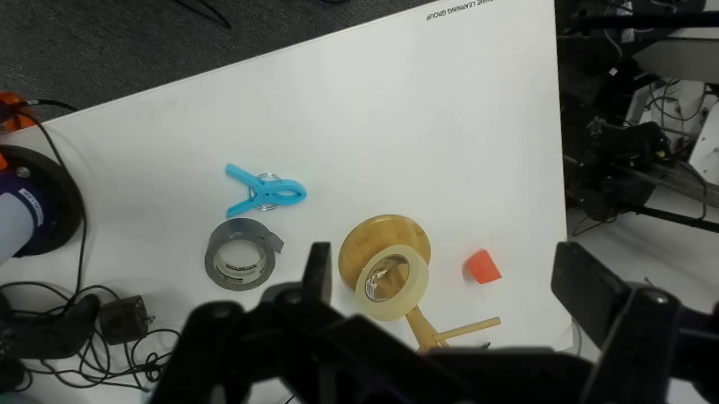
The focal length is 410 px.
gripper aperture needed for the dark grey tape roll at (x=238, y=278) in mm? 104
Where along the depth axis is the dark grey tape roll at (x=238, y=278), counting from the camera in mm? 648
